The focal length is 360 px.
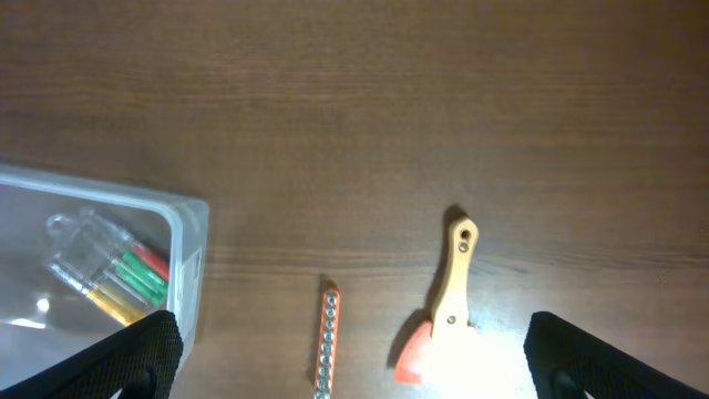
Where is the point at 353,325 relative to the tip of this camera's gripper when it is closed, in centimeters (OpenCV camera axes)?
(0.3, 9.8, 28.0)

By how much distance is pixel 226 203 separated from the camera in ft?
1.160

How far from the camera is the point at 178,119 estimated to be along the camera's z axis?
34.1 cm

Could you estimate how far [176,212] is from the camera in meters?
0.269

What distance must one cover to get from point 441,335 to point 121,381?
33.9 cm

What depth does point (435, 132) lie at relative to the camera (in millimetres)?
353

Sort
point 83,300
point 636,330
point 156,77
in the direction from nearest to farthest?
point 156,77
point 83,300
point 636,330

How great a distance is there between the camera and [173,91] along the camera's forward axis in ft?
1.108

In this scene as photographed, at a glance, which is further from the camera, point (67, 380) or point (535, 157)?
point (535, 157)

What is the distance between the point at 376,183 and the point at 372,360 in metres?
0.189

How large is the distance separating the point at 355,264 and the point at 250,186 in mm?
130

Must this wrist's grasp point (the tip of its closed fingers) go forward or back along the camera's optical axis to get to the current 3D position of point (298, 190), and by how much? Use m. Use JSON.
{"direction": "forward", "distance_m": 0.260}

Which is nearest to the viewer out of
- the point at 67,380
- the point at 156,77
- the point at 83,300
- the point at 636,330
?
the point at 67,380

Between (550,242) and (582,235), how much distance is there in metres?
0.035

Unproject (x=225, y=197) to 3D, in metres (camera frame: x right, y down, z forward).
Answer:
(-0.124, 0.000, 0.353)

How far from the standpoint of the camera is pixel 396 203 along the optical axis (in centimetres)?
36.1

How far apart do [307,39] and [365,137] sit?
107mm

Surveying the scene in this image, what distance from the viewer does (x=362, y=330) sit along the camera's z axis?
1.235 feet

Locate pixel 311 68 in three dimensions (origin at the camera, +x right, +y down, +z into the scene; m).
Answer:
(-0.037, -0.123, 0.340)

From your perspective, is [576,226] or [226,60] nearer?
[226,60]

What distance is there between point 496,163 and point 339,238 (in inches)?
6.89

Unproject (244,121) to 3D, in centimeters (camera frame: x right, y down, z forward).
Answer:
(-10.3, -7.4, 34.4)

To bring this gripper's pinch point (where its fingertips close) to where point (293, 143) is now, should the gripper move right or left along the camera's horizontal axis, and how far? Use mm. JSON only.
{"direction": "left", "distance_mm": 56}

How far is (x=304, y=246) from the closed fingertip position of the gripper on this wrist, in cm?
27.2

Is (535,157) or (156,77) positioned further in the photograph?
(535,157)

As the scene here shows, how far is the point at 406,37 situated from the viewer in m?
0.340

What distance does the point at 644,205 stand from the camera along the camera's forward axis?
0.372 metres
